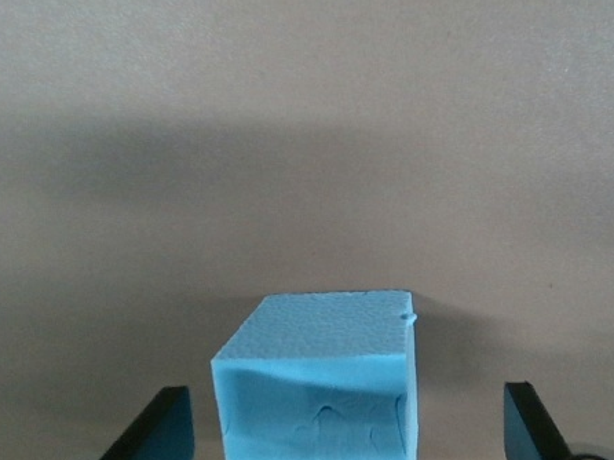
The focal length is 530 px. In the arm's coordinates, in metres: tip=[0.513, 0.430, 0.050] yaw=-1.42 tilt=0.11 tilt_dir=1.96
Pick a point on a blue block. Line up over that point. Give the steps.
Blue block: pixel (315, 426)
Spot straight below the gripper: (349, 399)
Offset right in the image ≈ -0.007 m
Offset up in the image ≈ 0.002 m
Image right, in the arm's axes = (cos(yaw), sin(yaw)) = (cos(-1.42), sin(-1.42)) = (0.150, -0.989)
Image up, in the arm's axes = (-sin(yaw), cos(yaw)) = (0.989, 0.150)
Move = offset right * image right + offset up * image up = -0.007 * (0.150, -0.989) + 0.002 * (0.989, 0.150) = (0.001, 0.007) m
New position = tip + move = (0.513, 0.430) + (0.001, 0.007) = (0.514, 0.437) m
Length of the move = sqrt(0.001^2 + 0.007^2) = 0.007 m
Lined up to begin with (within 0.02 m)? 0.007 < 0.02, so yes
